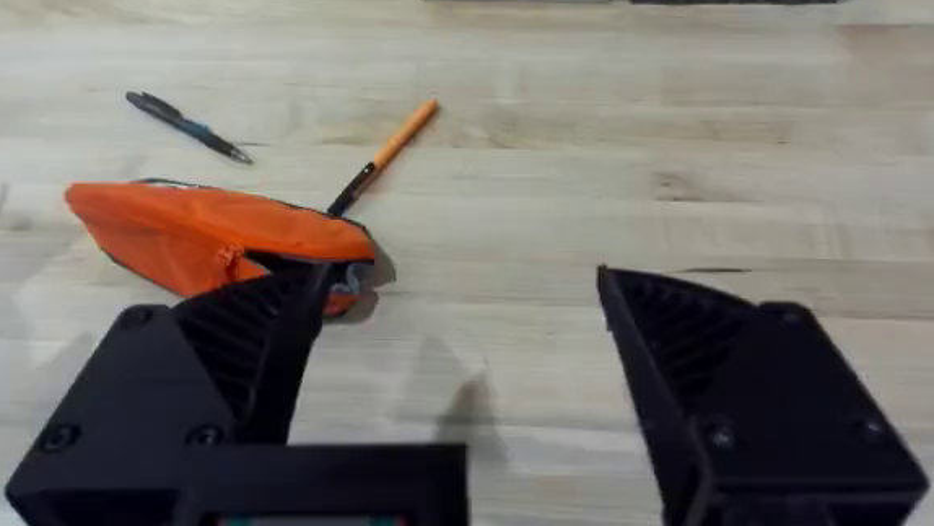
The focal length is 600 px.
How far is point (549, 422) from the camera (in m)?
0.42
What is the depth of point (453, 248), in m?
0.48
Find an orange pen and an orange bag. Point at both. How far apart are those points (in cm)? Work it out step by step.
Orange pen: at (417, 119), depth: about 51.8 cm
Orange bag: at (200, 238), depth: about 40.1 cm
Difference across the image: about 17.0 cm
Depth difference = 51.8 - 40.1 = 11.7 cm
Total distance = sqrt(difference across the image^2 + depth difference^2) = sqrt(17.0^2 + 11.7^2) = 20.6 cm
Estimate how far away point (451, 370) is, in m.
0.44
